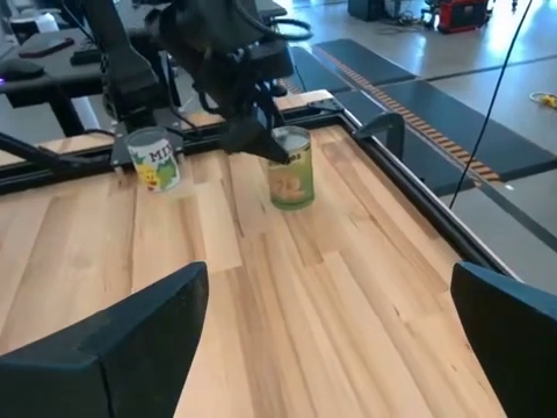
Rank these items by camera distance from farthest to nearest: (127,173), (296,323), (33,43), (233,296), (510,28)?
(510,28) > (33,43) > (127,173) > (233,296) > (296,323)

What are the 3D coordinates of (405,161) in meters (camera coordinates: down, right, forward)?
(-0.268, 0.727, 2.112)

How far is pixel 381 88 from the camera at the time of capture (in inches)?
117.07

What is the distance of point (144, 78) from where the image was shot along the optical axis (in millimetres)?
613

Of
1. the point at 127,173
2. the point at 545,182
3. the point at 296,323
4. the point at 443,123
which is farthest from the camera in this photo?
the point at 443,123

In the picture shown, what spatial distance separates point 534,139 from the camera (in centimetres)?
216.2

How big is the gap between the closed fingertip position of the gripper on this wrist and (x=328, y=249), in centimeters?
37.1

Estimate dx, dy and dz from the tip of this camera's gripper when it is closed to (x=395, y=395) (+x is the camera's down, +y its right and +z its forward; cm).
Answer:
(14.5, 8.6, 21.6)

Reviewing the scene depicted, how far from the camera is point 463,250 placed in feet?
1.429

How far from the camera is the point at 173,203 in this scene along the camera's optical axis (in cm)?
58.8

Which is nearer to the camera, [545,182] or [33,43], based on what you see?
[33,43]

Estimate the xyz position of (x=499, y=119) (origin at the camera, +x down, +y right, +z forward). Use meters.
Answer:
(-0.597, 1.468, 2.406)

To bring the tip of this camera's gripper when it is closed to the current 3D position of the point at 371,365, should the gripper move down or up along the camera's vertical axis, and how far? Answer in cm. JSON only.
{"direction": "down", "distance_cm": 12.8}

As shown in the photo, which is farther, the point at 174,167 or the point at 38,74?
the point at 38,74

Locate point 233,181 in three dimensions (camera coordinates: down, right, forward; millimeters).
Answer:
(-44, -71, 618)

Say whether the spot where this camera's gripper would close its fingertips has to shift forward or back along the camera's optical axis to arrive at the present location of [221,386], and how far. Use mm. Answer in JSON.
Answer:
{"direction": "forward", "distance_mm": 243}

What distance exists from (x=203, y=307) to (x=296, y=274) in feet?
1.156

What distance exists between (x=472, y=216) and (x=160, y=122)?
1.512 metres

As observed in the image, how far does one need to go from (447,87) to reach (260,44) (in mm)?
2888

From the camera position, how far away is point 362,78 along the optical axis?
3.188 m

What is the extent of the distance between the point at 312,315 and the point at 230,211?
219mm

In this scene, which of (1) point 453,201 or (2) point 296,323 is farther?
(1) point 453,201

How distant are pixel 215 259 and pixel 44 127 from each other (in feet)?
8.503

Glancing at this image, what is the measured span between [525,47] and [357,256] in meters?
4.000

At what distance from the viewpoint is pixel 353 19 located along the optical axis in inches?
188.22

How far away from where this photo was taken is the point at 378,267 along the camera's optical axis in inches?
17.40

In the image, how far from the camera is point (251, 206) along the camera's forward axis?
1.845 feet
